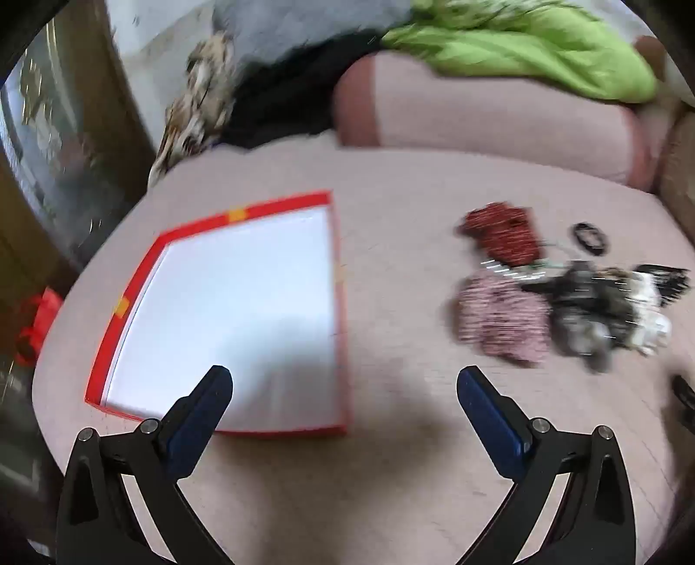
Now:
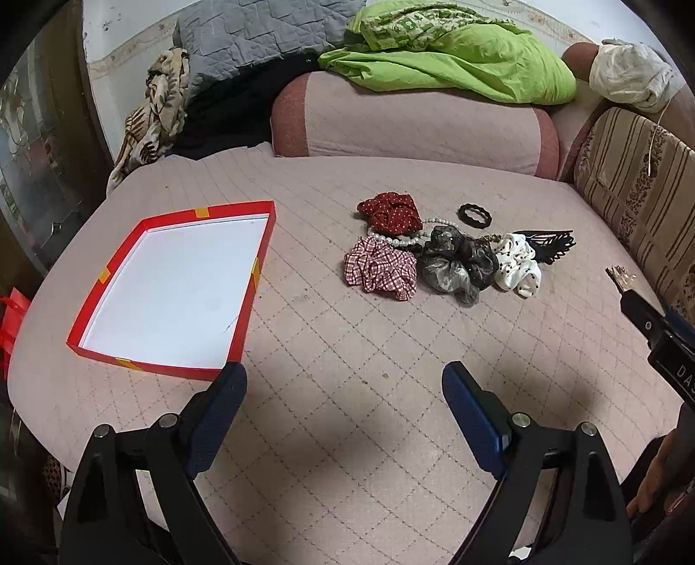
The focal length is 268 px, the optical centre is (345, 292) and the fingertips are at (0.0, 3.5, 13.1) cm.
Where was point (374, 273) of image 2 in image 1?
[501, 330]
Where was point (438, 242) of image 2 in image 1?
[573, 285]
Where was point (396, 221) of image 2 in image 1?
[516, 246]
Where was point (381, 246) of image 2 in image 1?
[506, 286]
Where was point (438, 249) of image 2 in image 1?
[574, 296]
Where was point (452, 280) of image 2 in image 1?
[591, 342]
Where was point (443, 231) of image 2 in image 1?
[578, 270]
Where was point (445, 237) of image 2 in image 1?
[582, 278]
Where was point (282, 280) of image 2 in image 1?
[370, 329]
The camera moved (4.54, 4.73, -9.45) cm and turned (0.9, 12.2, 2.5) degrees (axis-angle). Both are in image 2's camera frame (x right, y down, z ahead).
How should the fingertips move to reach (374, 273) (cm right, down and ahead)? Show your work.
In image 1: (501, 330)
Lens distortion: too large to triangulate
Depth: about 28.7 cm
Right of the camera = (x - centre x) * depth / focal length = (374 - 345) * 28.7 / 268 = 3.1 cm
Down from the camera = (y - centre y) * depth / focal length = (273 - 292) * 28.7 / 268 = -2.0 cm
From the fingertips = (right, down, depth) - fingertips = (3.1, -2.0, 28.7) - (0.0, 3.5, 13.1) = (3.1, -5.5, 15.6) cm
Between the fingers? no
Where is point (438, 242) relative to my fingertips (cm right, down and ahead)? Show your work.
In image 1: (573, 285)
Lens distortion: too large to triangulate
Depth: about 29.6 cm
Right of the camera: about 10.8 cm
Down from the camera: about -5.8 cm
From the fingertips = (right, down, depth) - fingertips = (10.8, -5.8, 29.6) - (0.0, 3.5, 13.1) = (10.8, -9.3, 16.5) cm
Between the fingers? no
